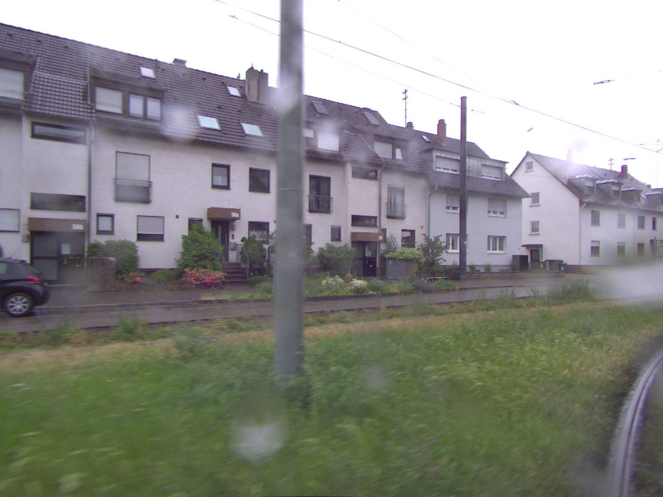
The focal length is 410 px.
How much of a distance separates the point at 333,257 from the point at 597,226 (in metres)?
31.0

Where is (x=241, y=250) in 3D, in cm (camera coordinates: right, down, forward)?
(-451, 8, 2018)

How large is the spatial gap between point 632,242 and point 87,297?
164ft

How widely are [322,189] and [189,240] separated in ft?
28.8

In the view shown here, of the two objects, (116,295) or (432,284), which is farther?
(432,284)

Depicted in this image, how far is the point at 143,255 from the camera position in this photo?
18.7 meters

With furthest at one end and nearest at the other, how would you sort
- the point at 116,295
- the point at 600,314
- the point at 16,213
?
the point at 16,213 > the point at 116,295 > the point at 600,314

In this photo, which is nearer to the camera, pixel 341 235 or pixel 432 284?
pixel 432 284

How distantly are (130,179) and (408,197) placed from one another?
17.1 m

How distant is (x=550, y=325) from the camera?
23.9ft

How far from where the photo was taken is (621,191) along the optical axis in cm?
4423

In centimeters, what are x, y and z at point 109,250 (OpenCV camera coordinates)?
(-929, 8, 1666)

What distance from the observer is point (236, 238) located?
21101 millimetres

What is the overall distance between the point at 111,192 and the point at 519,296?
676 inches

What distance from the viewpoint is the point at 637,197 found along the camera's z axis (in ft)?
149

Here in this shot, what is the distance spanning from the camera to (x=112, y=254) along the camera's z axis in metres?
16.7

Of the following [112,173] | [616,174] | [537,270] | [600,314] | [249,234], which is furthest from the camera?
[616,174]

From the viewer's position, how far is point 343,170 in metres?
24.5

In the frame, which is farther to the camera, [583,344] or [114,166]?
[114,166]

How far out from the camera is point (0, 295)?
9776mm

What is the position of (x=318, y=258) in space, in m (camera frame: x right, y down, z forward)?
(-0.76, 0.55, 23.36)

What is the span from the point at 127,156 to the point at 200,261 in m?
5.75

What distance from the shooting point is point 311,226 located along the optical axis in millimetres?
23590
